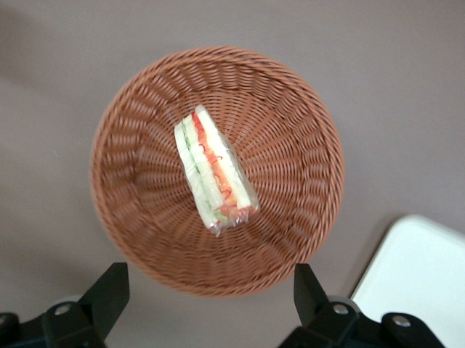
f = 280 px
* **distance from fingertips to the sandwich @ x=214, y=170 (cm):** 12.8
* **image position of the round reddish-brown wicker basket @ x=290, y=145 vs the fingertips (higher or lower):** higher
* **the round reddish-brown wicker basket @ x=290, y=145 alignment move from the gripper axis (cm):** right 8.6 and up 6.0
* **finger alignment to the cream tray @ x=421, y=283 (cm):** right 27.8 and down 13.4
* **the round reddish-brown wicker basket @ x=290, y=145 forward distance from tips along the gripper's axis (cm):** 21.0
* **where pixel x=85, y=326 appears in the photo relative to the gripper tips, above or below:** below
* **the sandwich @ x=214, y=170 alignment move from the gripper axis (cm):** left 0.7 and up 4.0
